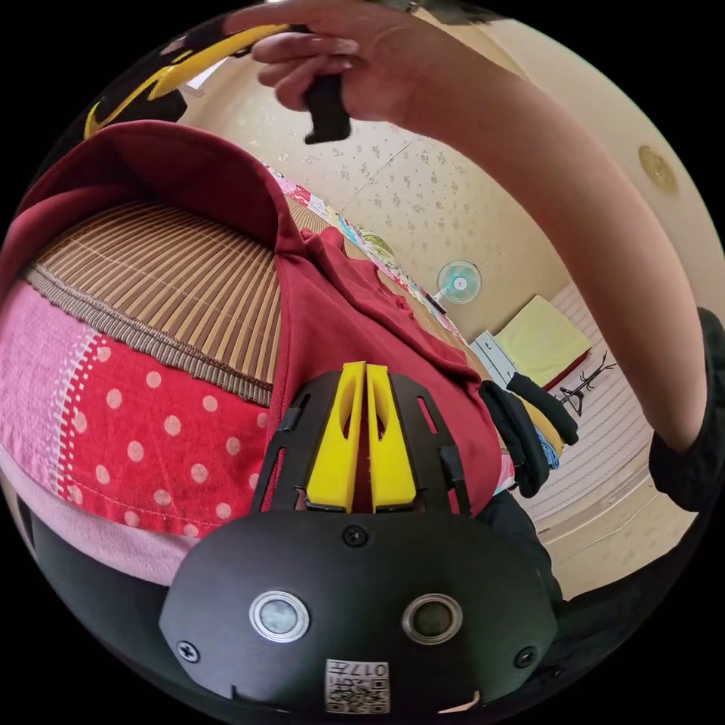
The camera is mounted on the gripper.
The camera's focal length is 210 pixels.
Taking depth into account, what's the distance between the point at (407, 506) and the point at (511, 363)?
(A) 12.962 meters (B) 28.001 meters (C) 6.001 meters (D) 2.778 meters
(D) 2.778 meters

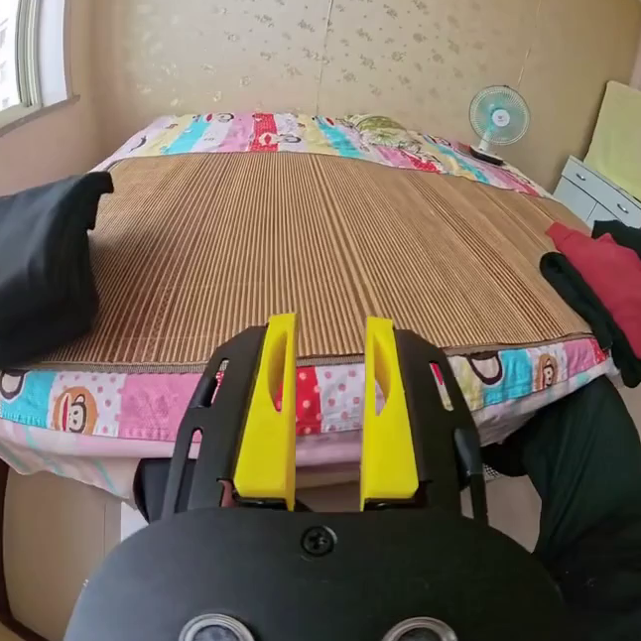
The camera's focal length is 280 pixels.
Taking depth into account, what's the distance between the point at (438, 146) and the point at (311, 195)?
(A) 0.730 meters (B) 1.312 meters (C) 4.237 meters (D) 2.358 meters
(B) 1.312 meters

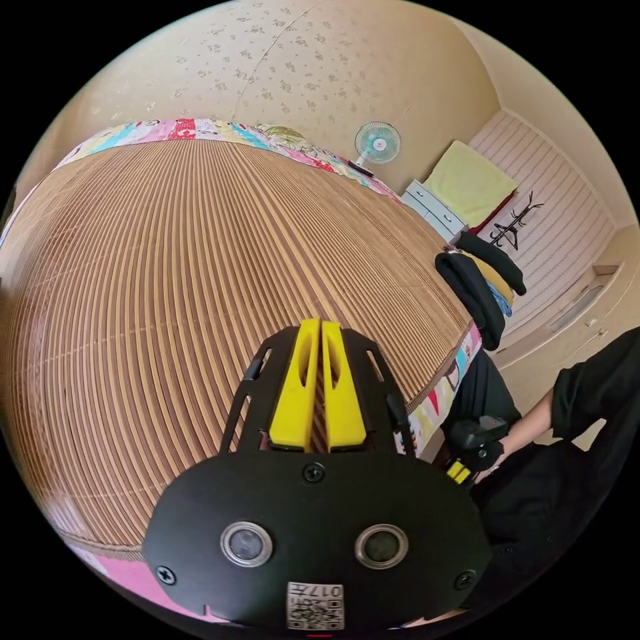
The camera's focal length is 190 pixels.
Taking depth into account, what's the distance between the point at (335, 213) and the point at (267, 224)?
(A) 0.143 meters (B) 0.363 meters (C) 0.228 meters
(C) 0.228 meters

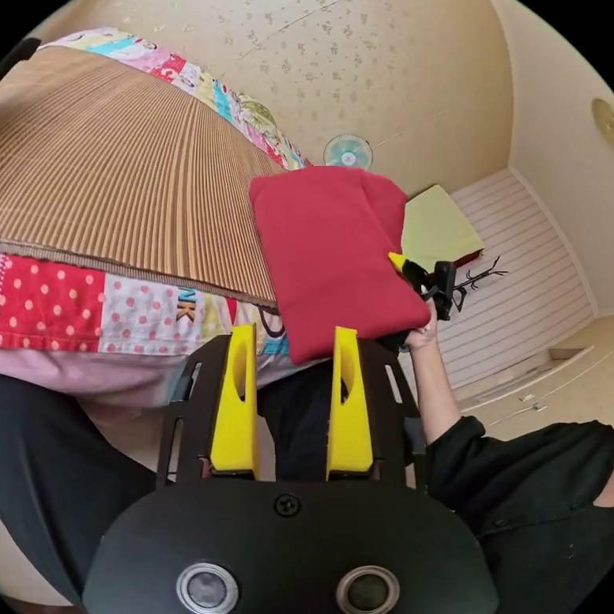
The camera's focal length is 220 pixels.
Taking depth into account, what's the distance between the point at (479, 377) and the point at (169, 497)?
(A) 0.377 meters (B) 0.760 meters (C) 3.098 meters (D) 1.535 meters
(C) 3.098 meters

